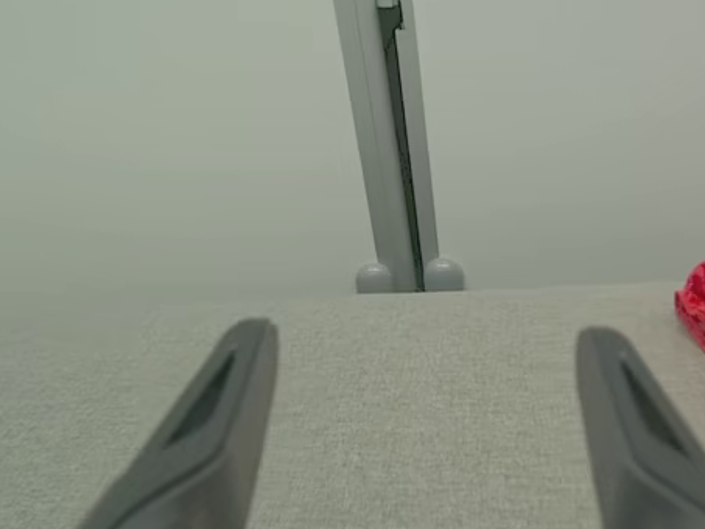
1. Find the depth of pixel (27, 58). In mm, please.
Depth: 747 millimetres.
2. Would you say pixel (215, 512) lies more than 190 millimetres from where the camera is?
No.
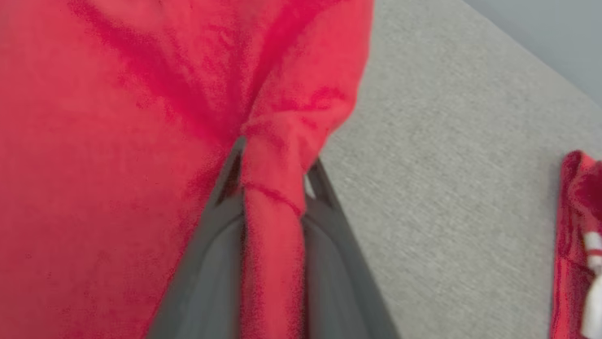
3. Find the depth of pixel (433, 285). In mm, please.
Depth: 192 millimetres.
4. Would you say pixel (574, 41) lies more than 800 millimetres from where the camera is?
No.
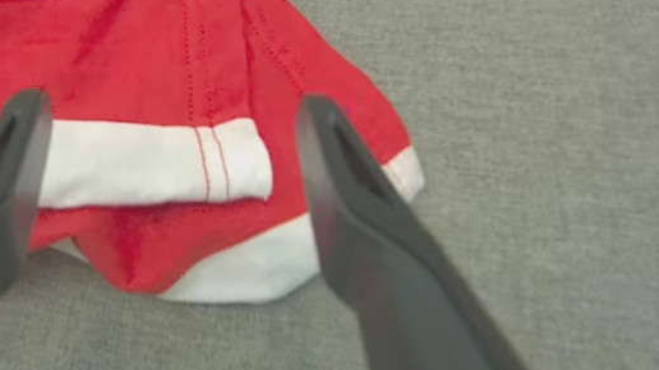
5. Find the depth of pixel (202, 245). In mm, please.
Depth: 160 millimetres.
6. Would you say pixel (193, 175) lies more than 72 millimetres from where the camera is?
Yes.
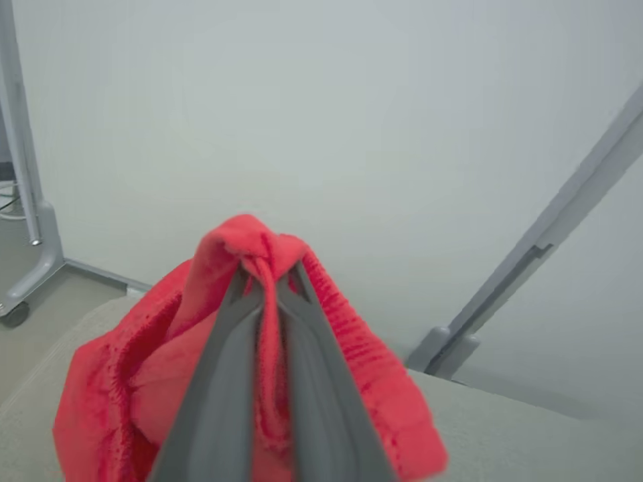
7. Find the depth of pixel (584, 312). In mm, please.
Depth: 706 millimetres.
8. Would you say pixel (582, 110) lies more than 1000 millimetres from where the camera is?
No.
